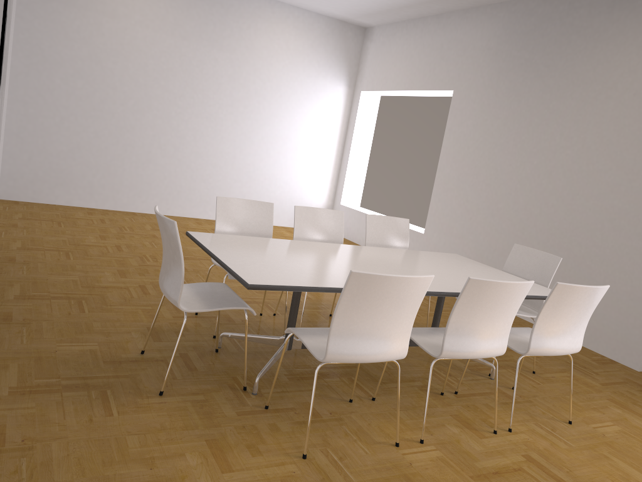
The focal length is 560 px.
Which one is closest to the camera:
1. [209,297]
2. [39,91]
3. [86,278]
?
[209,297]

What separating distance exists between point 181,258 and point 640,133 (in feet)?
14.2

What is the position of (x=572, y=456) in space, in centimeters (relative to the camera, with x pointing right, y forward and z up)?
(140, 309, -126)

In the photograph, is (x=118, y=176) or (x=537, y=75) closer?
(x=537, y=75)

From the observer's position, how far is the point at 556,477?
283 cm

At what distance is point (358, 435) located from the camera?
290cm

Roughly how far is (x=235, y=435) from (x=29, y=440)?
0.89 meters

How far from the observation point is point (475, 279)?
9.16 feet

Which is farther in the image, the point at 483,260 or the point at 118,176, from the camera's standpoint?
the point at 118,176

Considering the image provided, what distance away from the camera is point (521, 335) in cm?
358

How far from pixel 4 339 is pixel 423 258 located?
9.53 ft

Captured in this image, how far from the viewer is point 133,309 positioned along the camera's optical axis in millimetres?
4166

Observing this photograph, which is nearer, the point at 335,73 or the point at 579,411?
the point at 579,411

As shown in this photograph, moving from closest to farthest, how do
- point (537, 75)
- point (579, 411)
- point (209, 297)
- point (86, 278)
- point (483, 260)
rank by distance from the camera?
point (209, 297)
point (579, 411)
point (86, 278)
point (537, 75)
point (483, 260)

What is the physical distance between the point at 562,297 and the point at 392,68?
611 centimetres

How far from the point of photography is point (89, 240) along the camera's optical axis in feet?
19.9

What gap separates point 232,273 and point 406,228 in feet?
8.26

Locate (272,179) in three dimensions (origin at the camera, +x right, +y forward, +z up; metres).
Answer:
(-0.80, 9.15, 0.82)

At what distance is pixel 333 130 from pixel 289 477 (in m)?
7.57

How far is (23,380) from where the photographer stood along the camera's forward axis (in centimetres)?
285

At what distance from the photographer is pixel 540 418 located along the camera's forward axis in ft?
11.6

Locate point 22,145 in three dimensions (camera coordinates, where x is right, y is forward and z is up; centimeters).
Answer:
(-396, 739, 111)

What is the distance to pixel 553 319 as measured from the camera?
10.6 ft
